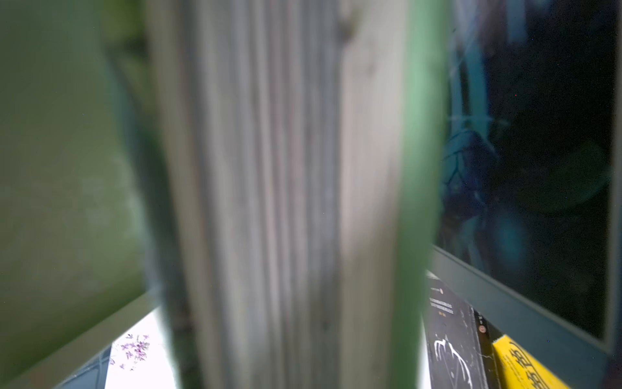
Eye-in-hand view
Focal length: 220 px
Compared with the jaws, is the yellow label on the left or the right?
right
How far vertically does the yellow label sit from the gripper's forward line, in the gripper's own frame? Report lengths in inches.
down by 5.0
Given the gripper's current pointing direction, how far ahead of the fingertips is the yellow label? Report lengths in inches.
1.7
